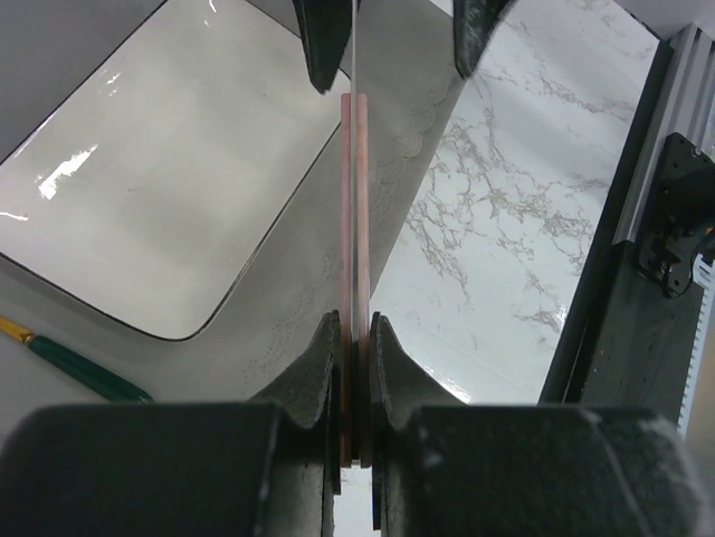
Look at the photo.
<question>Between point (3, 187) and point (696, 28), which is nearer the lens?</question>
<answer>It looks like point (3, 187) is nearer.</answer>
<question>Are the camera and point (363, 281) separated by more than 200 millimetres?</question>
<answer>No.</answer>
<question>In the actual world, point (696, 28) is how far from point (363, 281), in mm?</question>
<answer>Close to 739 millimetres.</answer>
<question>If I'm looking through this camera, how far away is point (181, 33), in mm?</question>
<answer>It's about 327 millimetres away.</answer>
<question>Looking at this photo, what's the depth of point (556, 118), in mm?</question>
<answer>It's about 474 millimetres away.</answer>
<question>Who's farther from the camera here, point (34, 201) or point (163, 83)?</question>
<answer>Point (163, 83) lies farther out.</answer>
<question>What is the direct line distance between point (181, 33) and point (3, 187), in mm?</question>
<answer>165 millimetres or so.</answer>
